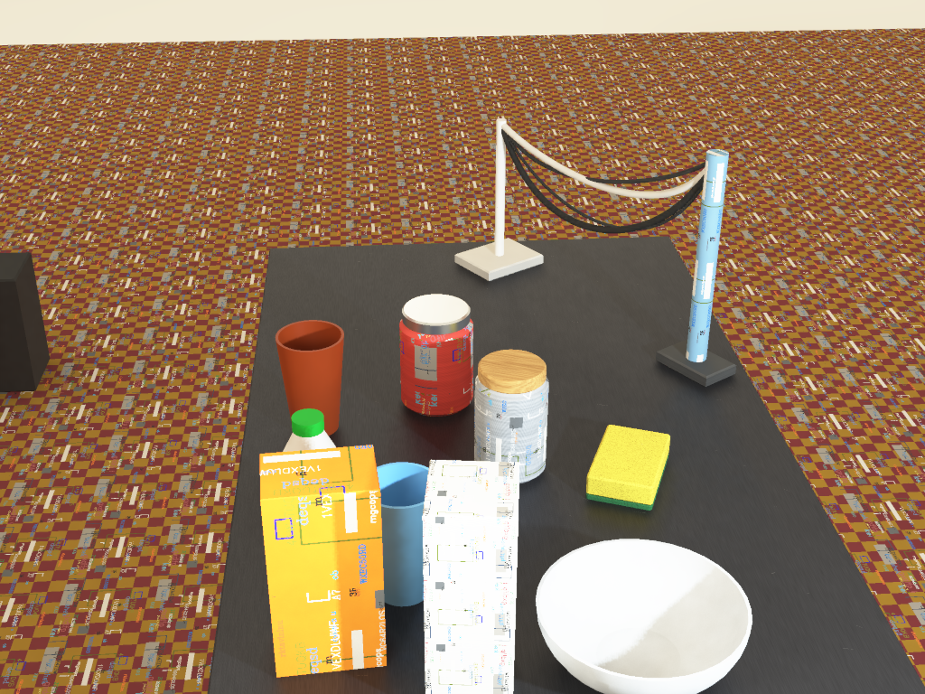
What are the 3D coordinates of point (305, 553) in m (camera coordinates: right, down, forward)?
(-0.123, 0.162, 0.970)

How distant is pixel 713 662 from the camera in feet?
3.352

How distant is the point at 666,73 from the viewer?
16.354 feet

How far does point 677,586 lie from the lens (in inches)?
42.82

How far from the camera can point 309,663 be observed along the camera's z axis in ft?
3.360

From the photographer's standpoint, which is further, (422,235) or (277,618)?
(422,235)

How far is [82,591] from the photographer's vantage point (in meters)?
2.160

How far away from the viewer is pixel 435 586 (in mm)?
929

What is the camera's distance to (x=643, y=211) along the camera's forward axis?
3697mm

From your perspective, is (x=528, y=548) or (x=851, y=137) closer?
(x=528, y=548)

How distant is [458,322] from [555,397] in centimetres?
16.6

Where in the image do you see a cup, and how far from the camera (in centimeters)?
[313, 368], 129.7 centimeters

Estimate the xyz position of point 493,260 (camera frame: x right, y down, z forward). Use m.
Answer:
(0.043, -0.120, 1.724)

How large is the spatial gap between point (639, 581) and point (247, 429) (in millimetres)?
491

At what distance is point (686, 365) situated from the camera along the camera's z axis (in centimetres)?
146.4

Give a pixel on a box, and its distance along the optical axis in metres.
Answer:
(323, 558), 0.976 metres

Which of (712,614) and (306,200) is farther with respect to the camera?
(306,200)

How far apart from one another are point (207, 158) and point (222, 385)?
1.520m

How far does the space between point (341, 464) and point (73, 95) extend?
411.4 cm
